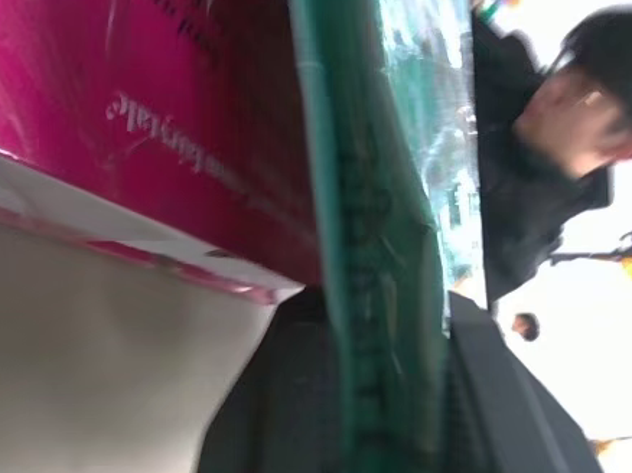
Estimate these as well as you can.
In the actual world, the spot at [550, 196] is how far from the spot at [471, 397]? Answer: It's about 92 centimetres.
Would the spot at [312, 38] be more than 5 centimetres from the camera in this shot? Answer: yep
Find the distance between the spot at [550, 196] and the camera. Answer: The depth is 91 centimetres.
